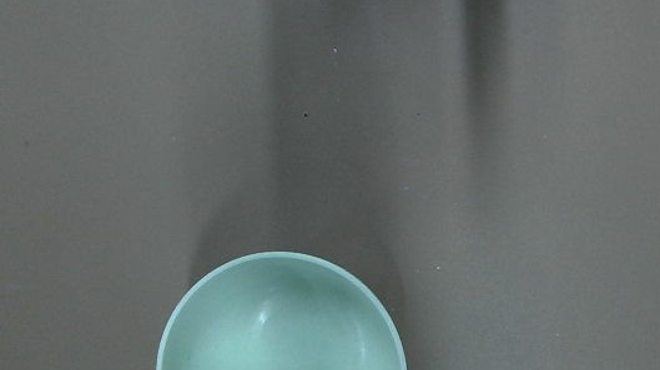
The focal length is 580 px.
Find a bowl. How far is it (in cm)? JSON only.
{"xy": [281, 368], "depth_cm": 35.8}
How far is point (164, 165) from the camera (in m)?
0.365
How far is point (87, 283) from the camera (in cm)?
36.9
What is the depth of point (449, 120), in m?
0.354
